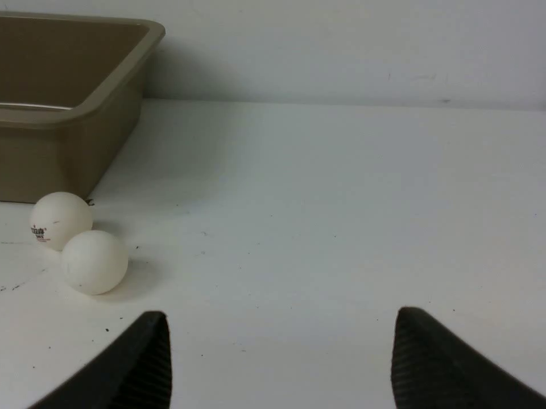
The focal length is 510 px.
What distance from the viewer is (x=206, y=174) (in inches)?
17.97

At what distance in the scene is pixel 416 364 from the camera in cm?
10.3

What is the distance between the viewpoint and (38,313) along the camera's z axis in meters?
0.32

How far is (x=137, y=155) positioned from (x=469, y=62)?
0.36 m

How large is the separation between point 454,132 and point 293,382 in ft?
1.19

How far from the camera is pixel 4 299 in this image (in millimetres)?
326

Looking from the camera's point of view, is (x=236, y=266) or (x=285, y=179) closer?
(x=236, y=266)

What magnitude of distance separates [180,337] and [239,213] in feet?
0.43

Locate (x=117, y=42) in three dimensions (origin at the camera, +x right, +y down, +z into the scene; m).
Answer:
(-0.151, -0.158, 0.505)

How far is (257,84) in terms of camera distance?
0.58 m

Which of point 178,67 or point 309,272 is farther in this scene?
point 178,67

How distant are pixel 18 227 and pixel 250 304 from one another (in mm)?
190

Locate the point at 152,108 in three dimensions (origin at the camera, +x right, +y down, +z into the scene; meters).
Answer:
(-0.131, -0.105, 0.564)

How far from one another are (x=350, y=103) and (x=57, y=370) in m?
0.43

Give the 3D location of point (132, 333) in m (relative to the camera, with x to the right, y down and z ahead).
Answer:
(-0.028, 0.025, 0.101)

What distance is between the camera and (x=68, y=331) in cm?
30.7

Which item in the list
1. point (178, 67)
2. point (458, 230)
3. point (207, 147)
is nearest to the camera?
point (458, 230)

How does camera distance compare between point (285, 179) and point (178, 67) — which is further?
point (178, 67)

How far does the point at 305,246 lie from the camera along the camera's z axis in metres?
0.38

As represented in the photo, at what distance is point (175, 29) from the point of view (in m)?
0.55

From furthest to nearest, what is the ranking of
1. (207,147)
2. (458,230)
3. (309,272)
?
(207,147) → (458,230) → (309,272)

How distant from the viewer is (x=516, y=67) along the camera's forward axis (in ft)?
1.86

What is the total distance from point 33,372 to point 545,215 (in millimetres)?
392
